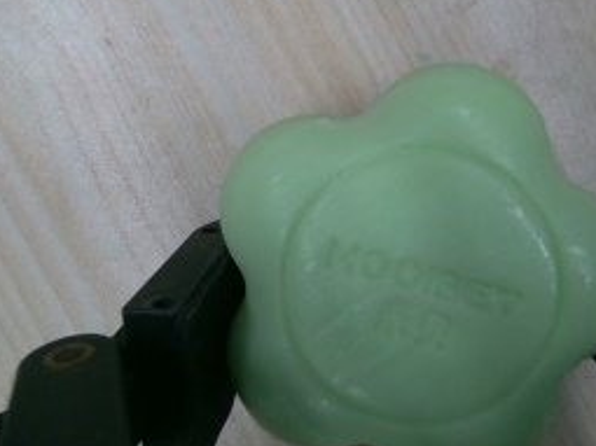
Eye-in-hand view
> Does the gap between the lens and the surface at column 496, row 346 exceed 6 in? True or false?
false
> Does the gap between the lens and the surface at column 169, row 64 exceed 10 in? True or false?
false
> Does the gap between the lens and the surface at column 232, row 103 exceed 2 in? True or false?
true
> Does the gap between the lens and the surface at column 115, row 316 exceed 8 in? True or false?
false
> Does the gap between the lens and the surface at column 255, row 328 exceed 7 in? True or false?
false
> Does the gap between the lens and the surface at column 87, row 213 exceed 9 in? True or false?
false
